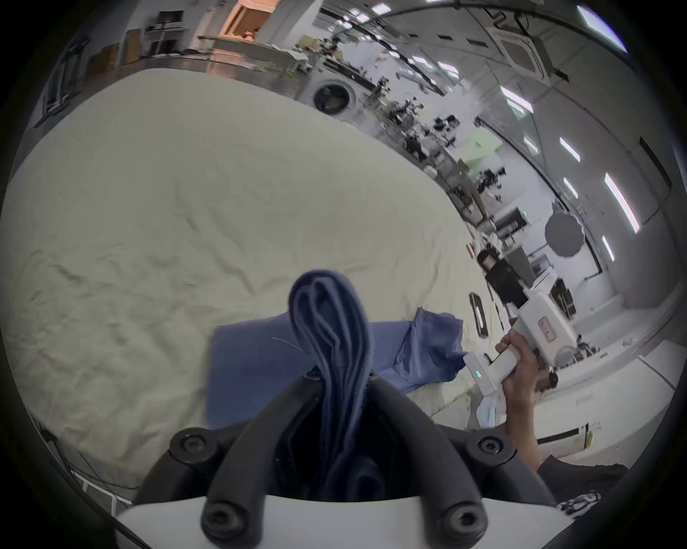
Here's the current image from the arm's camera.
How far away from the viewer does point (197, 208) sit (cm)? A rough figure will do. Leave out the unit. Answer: 23
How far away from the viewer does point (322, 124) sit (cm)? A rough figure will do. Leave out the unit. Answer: 65
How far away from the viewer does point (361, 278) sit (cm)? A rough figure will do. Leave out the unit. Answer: 36
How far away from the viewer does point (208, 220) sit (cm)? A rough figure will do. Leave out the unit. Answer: 24
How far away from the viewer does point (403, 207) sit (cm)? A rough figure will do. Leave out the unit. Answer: 62
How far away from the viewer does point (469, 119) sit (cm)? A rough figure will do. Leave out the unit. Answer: 482
